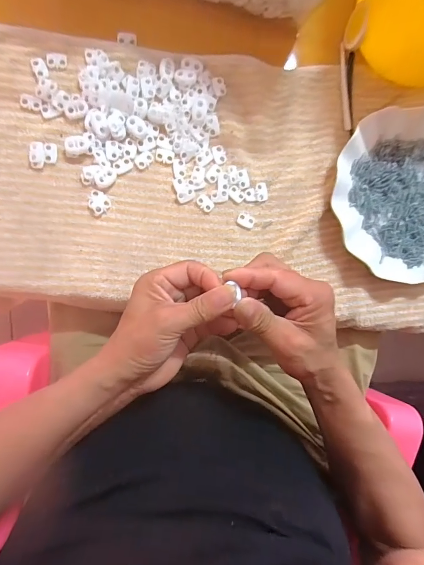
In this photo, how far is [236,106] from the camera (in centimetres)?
38.3

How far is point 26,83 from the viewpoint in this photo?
1.104 ft

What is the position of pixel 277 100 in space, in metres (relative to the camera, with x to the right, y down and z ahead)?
(0.068, -0.187, 0.384)

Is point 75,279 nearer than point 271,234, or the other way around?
point 75,279

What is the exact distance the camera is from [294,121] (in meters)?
0.385

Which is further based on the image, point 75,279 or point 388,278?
point 388,278

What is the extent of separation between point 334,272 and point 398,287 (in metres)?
0.075

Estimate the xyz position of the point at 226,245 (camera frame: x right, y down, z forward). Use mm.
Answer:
(14, -37, 366)

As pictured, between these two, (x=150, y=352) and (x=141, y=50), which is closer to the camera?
(x=150, y=352)

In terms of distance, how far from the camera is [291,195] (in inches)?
15.16

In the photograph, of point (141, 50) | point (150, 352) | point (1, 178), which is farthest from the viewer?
point (141, 50)

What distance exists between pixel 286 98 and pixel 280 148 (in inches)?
2.01

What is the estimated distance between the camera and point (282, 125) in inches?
15.08

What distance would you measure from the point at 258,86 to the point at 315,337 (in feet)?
0.892

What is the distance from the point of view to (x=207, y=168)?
14.41 inches

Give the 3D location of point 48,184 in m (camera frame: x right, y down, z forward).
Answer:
(-0.158, -0.092, 0.333)

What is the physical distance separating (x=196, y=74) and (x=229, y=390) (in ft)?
1.121

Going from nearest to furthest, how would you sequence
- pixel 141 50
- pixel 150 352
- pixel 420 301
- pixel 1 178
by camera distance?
1. pixel 150 352
2. pixel 1 178
3. pixel 141 50
4. pixel 420 301

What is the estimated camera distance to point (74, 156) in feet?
1.111

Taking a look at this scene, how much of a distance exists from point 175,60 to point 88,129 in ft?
0.370

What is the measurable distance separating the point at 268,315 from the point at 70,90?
0.943 ft

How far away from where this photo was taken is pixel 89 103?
0.342 metres

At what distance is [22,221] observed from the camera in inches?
12.76
